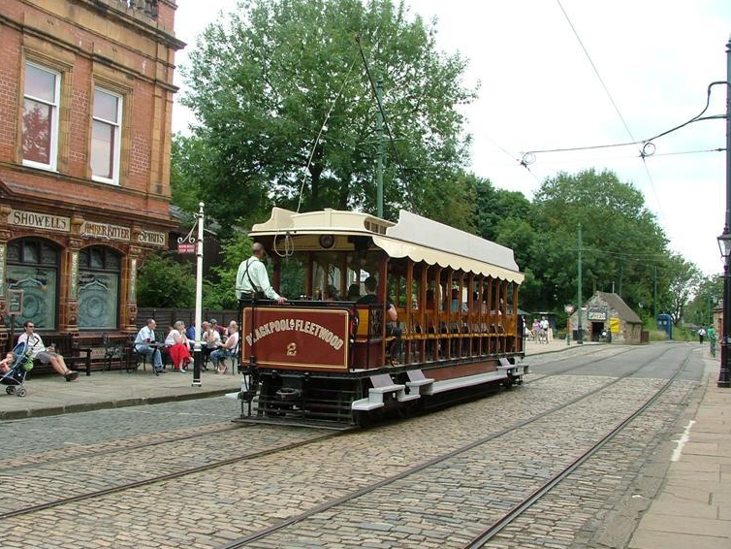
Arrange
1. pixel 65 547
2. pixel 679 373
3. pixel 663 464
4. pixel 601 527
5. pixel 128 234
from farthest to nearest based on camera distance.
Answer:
1. pixel 679 373
2. pixel 128 234
3. pixel 663 464
4. pixel 601 527
5. pixel 65 547

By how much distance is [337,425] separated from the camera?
36.7 feet

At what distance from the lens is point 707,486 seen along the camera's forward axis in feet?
25.8

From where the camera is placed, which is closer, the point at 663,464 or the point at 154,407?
the point at 663,464

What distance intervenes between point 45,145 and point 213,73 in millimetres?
18972

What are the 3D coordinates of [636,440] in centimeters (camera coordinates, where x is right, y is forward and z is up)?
(369, 1099, -226)

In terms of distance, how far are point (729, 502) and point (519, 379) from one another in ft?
39.1

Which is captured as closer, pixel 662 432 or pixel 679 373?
pixel 662 432

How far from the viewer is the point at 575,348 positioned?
157 feet

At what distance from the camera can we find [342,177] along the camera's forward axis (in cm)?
3408

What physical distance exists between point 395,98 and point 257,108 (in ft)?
20.1

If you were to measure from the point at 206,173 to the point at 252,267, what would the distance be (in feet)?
85.8

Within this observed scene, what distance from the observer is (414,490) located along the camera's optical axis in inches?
294

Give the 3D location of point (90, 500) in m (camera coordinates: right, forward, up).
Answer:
(-2.30, 6.72, -1.89)

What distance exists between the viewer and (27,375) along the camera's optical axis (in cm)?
1766

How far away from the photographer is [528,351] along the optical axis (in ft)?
132

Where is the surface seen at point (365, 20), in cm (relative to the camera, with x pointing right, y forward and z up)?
(2, 3511, 1108)

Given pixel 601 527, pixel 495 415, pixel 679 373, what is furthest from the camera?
pixel 679 373

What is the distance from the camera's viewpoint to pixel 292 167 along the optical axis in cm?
3609

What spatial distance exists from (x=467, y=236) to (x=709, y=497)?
8.52 m

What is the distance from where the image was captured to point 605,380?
2193 cm

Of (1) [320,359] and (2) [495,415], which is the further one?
(2) [495,415]

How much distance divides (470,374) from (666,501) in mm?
8676
